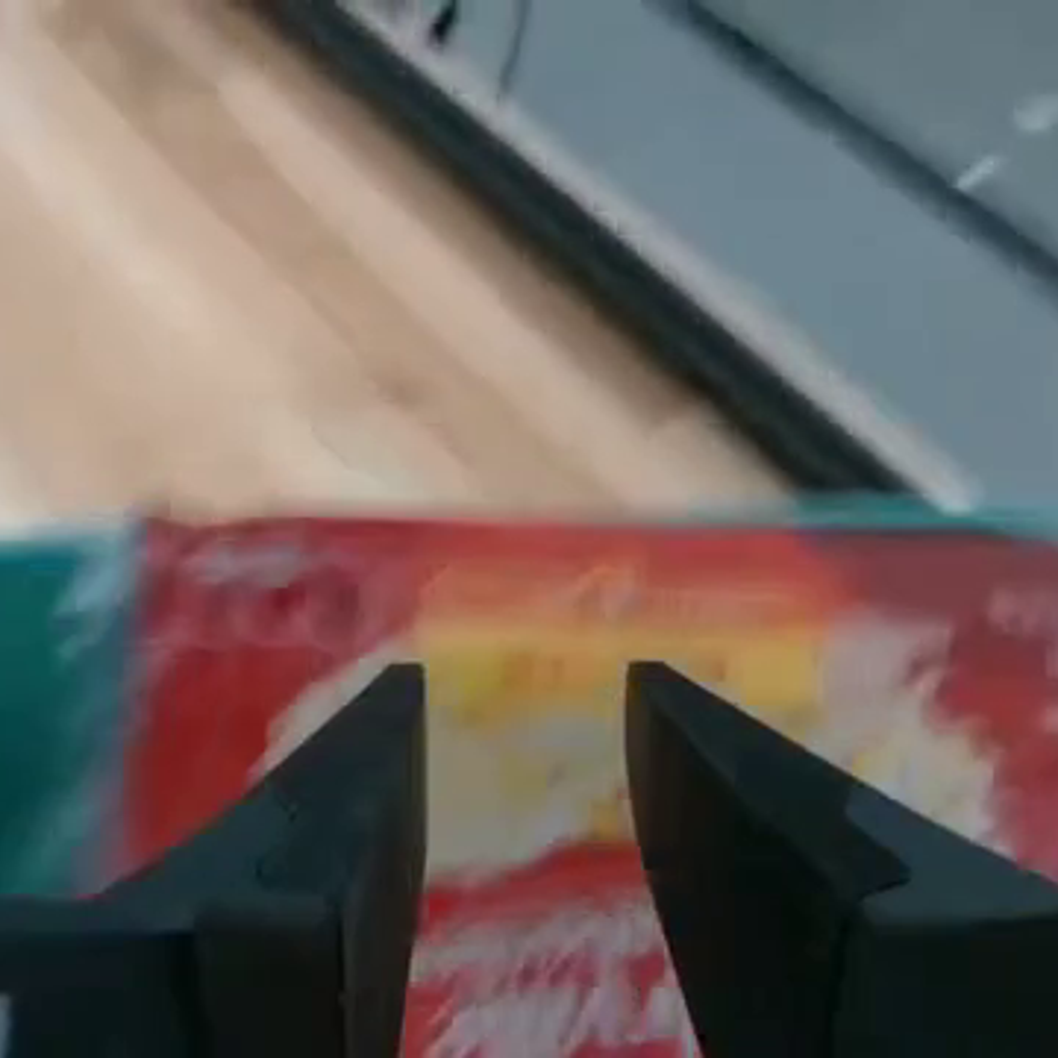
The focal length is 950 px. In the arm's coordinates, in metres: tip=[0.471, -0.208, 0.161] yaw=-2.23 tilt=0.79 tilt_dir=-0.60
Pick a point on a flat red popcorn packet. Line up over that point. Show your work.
Flat red popcorn packet: at (527, 721)
Spot straight below the gripper: (530, 751)
Error right in the picture: about -0.001 m
Error up in the picture: about 0.004 m
Picture right, in the arm's axes = (cos(yaw), sin(yaw)) = (cos(-2.23), sin(-2.23)) = (-0.612, -0.790)
Picture up, in the arm's axes = (-sin(yaw), cos(yaw)) = (0.790, -0.612)
Move = error right * picture right + error up * picture up = -0.001 * (-0.612, -0.790) + 0.004 * (0.790, -0.612) = (0.004, -0.002) m
Goal = tip + move = (0.471, -0.208) + (0.004, -0.002) = (0.475, -0.210) m
Distance to move = sqrt(0.004^2 + (-0.002)^2) = 0.004 m
Lined up to begin with (within 0.02 m)? 0.004 < 0.02, so yes
